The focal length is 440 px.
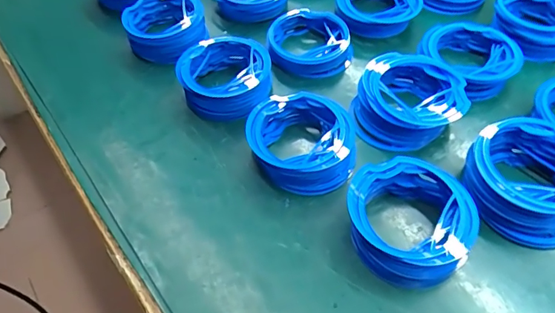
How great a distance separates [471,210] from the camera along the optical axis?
365mm

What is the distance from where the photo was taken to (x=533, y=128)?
0.407m

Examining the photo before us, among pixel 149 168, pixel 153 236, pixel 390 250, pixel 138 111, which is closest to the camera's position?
pixel 390 250

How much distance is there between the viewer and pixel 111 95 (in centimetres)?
50.4

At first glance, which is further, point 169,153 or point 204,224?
point 169,153

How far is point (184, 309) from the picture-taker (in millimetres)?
353

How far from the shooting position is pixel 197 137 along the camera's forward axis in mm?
462

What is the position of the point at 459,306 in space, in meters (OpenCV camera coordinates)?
(0.142, 0.116, 0.353)

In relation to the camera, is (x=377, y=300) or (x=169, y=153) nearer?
(x=377, y=300)

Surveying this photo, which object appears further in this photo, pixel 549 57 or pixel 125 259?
pixel 549 57

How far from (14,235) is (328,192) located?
1.180 meters

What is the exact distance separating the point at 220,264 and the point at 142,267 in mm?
66

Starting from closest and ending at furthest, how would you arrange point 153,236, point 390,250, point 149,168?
point 390,250 < point 153,236 < point 149,168

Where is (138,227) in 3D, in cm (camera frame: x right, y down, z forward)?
(-12.6, 6.4, 39.6)

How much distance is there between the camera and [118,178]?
0.434 meters

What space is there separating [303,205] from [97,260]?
949mm

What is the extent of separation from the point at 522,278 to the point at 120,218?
0.347 m

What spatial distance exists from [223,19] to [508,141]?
1.242ft

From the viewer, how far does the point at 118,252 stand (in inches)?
15.24

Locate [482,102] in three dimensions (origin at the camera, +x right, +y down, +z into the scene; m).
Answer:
(0.223, -0.059, 0.483)

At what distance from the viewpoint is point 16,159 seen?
53.29 inches

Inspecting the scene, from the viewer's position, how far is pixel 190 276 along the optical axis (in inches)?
14.45

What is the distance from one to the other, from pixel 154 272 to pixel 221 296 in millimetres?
62
